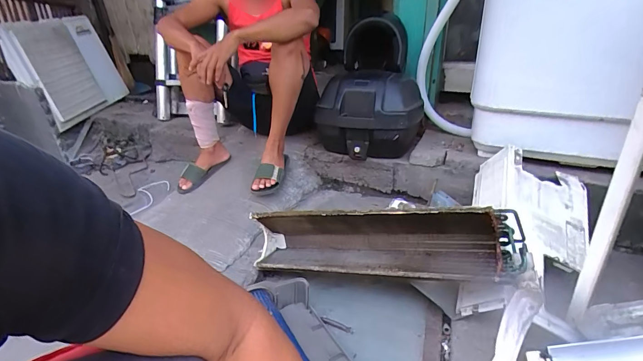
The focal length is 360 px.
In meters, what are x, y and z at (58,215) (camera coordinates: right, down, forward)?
(-0.154, 0.020, 0.210)

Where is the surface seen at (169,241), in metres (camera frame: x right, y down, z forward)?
(-0.140, 0.056, 0.332)

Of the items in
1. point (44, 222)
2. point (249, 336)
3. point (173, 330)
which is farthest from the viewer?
point (249, 336)

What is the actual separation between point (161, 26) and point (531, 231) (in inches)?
55.17

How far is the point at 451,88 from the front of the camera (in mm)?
1702

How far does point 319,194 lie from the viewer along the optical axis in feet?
4.772

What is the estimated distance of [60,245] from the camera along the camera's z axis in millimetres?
212

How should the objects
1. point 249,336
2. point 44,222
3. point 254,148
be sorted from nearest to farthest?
point 44,222 → point 249,336 → point 254,148

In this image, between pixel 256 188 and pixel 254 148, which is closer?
pixel 256 188

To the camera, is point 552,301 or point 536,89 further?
point 536,89

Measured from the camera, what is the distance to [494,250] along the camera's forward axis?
0.823 m

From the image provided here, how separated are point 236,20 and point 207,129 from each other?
0.597m

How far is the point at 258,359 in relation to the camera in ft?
1.102

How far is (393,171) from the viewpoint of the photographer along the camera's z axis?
1.342 metres

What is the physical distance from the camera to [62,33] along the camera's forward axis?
217.2 cm

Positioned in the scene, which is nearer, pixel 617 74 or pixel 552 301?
pixel 552 301

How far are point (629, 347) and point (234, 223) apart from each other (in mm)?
1043

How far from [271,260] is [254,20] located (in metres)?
1.022

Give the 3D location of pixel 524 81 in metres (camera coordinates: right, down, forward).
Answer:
(0.645, -0.315, 1.140)

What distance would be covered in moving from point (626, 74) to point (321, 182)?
3.366 feet

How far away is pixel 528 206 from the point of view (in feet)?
3.071

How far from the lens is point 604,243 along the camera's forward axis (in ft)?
2.290

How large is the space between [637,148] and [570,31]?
0.527m
